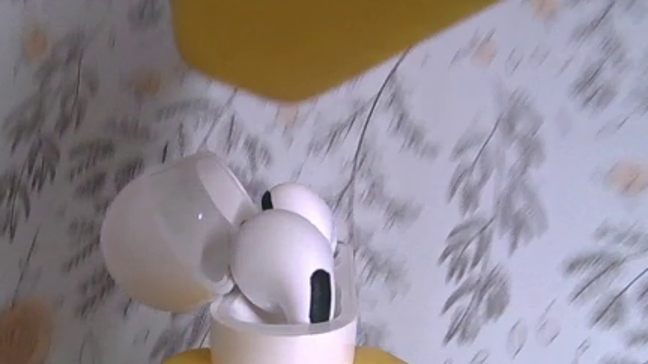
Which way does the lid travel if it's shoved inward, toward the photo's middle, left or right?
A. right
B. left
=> A
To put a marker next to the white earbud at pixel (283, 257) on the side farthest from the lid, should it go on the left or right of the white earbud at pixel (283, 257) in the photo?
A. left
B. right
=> B
